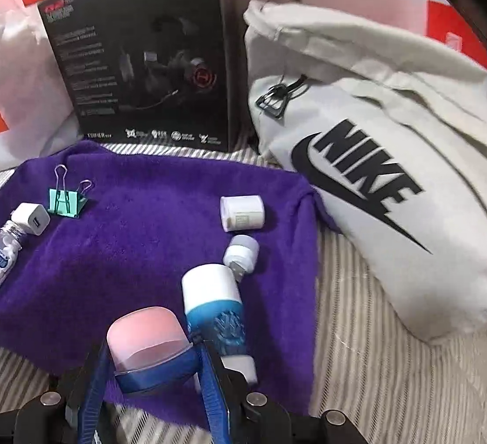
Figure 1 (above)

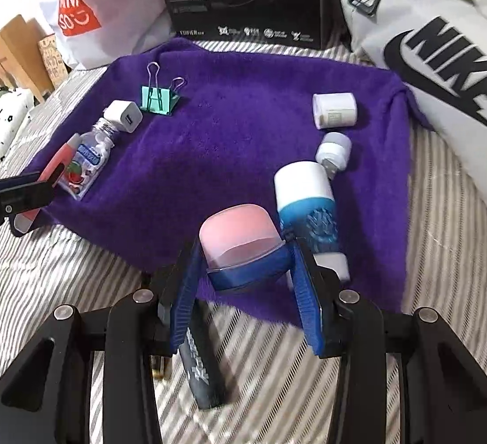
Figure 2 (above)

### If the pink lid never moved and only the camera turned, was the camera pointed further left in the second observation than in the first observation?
Yes.

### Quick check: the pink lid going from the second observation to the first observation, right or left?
Left.

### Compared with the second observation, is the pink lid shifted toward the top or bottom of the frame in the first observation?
Bottom.

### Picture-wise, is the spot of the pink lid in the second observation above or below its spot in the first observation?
Above.

